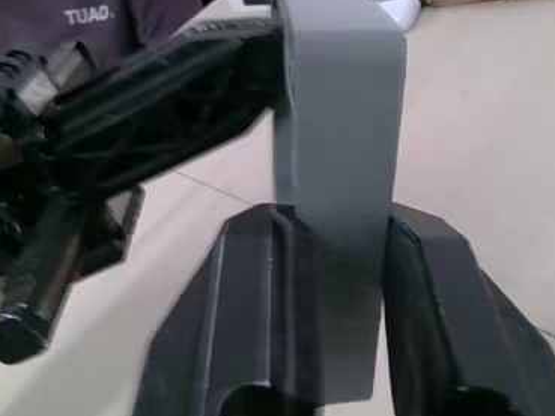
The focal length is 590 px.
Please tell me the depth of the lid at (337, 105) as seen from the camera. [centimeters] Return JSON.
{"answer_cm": 8.3}

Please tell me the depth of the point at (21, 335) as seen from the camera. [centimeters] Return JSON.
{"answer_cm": 11.2}

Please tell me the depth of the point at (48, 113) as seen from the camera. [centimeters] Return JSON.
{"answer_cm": 13.8}

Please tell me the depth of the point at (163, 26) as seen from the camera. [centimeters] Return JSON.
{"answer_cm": 93.1}

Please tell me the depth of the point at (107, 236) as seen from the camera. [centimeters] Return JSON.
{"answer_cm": 15.4}

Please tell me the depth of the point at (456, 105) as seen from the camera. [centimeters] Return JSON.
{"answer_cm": 38.9}

